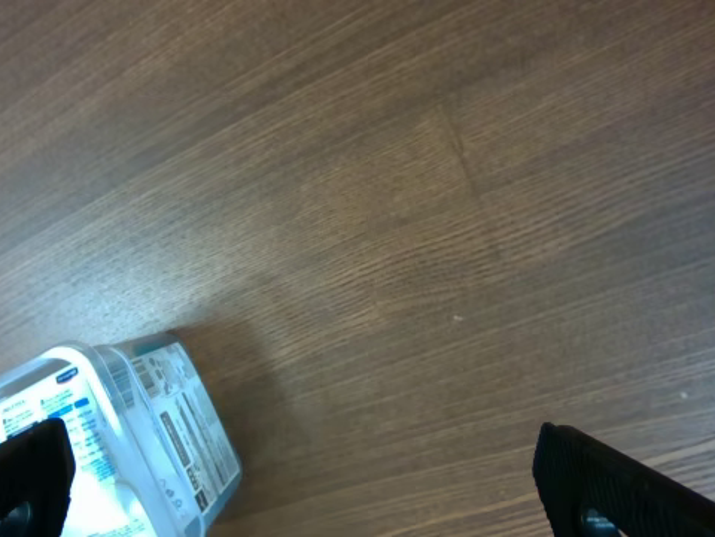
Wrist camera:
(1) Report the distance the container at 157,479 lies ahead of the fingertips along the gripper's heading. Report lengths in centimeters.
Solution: 9.7cm
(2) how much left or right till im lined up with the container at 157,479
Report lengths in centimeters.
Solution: 7.8cm to the left
